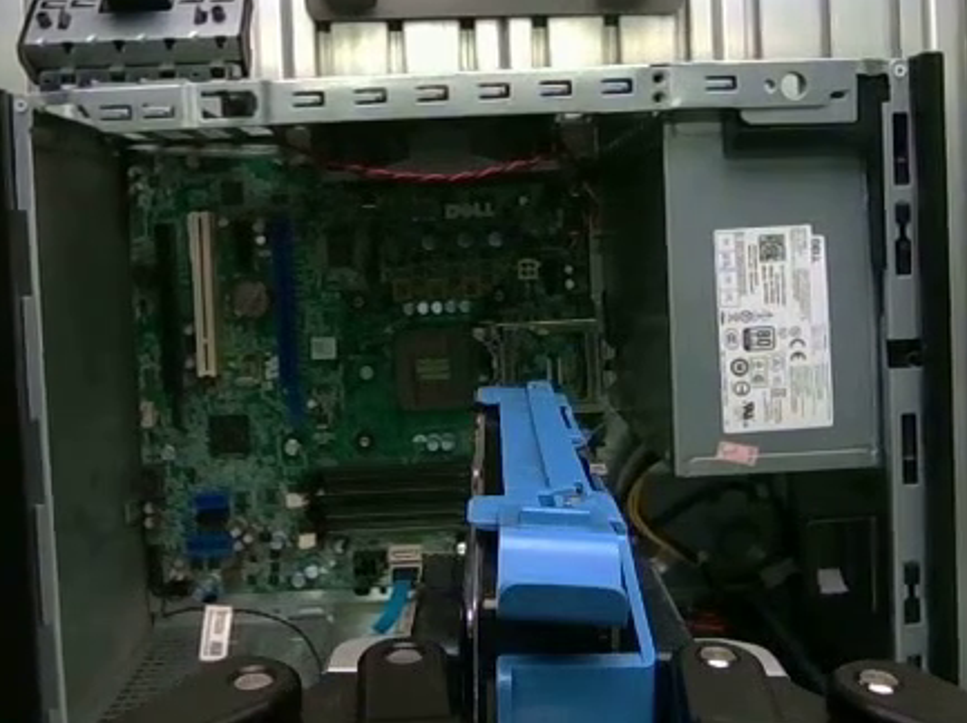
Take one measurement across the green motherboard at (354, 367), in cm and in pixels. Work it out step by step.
Actual size ≈ 24.5 cm
Edge pixels: (140, 374), (604, 360)
Size in the image = sqrt((604 - 140)^2 + (374 - 360)^2) = 464 px
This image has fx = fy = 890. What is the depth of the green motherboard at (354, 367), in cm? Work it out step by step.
Depth = focal length * actual size / size in the image = 890 * 24.5 / 464 = 47.0 cm
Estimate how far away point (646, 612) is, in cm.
12.7
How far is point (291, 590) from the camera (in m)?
0.474
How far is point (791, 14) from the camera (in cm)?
48.7
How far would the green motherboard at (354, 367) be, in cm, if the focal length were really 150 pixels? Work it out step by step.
Depth = focal length * actual size / size in the image = 150 * 24.5 / 464 = 7.9 cm
